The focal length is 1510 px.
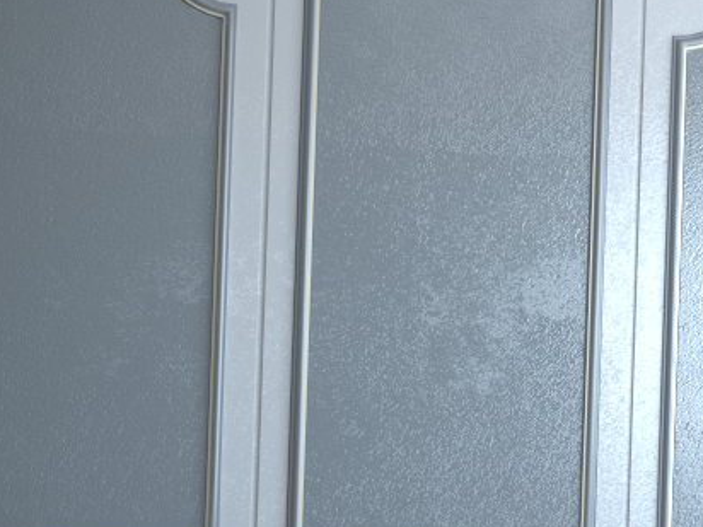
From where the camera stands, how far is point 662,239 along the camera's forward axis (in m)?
4.28

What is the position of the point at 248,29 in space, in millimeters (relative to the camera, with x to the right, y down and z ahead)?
(-273, -609, 4015)

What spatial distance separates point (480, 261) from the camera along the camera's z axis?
4.13 m

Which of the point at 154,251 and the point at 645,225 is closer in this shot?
the point at 154,251

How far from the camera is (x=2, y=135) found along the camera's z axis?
382cm

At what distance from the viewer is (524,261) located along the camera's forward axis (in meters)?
4.17

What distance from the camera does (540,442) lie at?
163 inches

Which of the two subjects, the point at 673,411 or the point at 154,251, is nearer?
the point at 154,251

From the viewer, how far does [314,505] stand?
13.0 ft

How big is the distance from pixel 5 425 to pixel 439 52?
1518 millimetres

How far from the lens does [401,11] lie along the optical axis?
4133 mm

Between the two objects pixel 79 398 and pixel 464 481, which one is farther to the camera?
pixel 464 481

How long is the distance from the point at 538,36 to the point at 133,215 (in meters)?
1.20

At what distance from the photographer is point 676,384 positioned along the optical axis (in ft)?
14.0

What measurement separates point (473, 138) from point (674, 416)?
3.07 feet

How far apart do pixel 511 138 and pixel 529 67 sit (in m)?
0.20

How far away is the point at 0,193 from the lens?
12.5 feet

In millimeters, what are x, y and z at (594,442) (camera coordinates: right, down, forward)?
(651, 486, 4176)

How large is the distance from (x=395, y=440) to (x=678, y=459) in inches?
31.5

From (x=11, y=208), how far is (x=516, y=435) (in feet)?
4.83

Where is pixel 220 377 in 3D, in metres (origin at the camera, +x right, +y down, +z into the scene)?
(-0.34, 0.30, 3.91)
